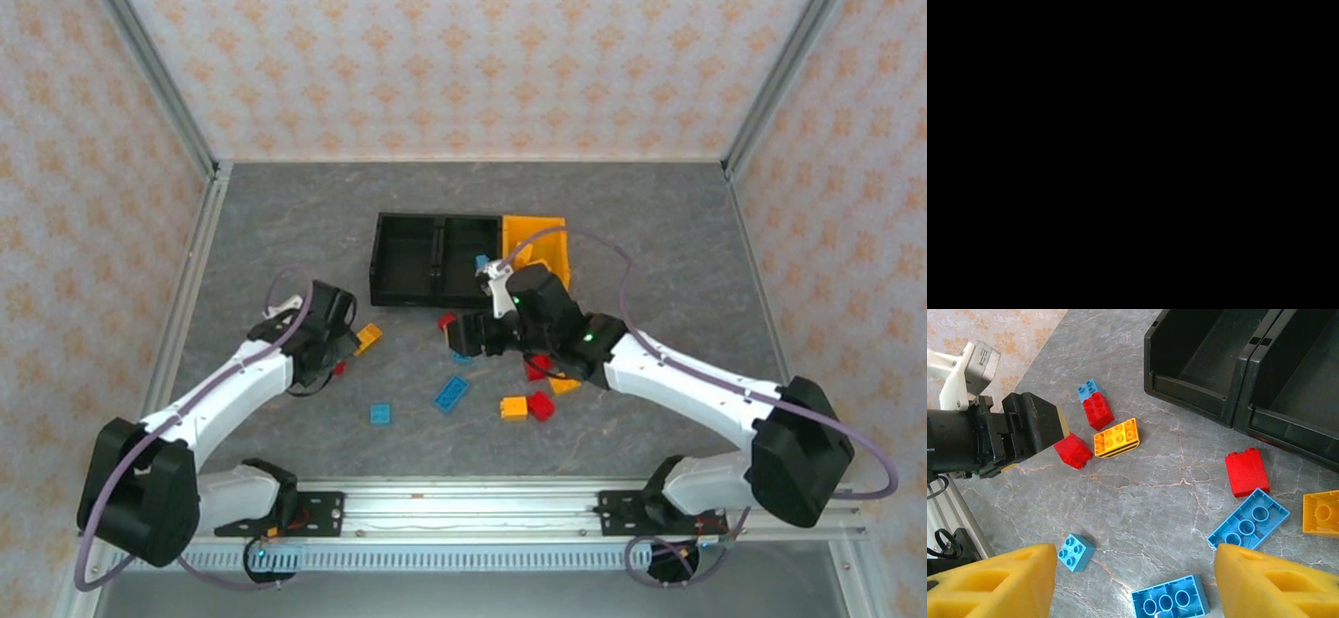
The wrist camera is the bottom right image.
forward distance from the fingertips along the tool axis to the blue brick at pixel (1171, 604): 3.0 in
wrist cam up-down from the tool axis to the blue brick at pixel (1171, 604): down: 5.5 in
side shift to align with the blue brick at pixel (1171, 604): right: 1.2 in
